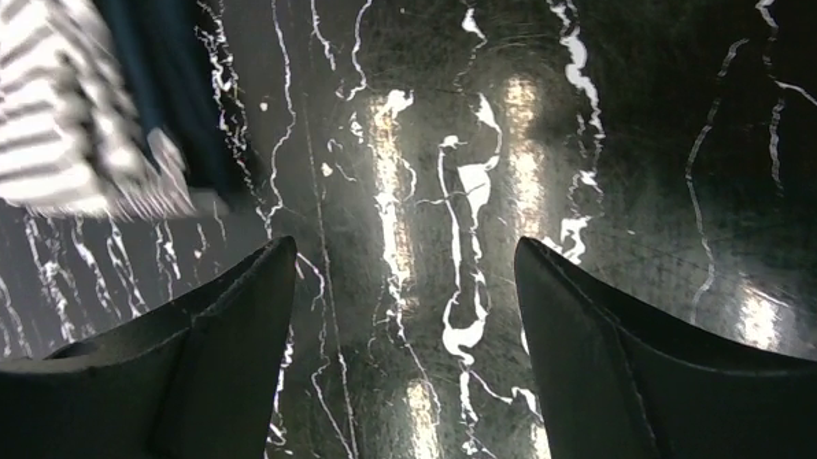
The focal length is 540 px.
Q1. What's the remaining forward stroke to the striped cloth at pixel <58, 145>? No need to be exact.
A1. 0.12 meters

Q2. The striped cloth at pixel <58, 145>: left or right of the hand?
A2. left

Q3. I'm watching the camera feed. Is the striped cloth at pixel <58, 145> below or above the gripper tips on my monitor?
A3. above

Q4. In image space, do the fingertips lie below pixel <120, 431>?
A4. no

